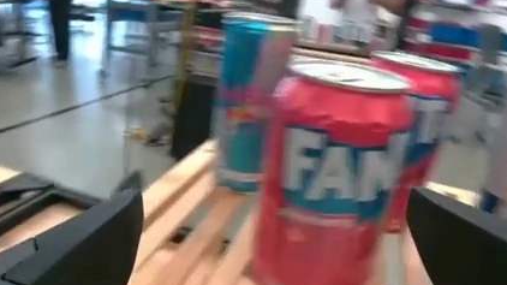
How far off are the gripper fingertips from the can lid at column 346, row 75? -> 9.3 centimetres.
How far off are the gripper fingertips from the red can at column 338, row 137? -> 6.5 centimetres.
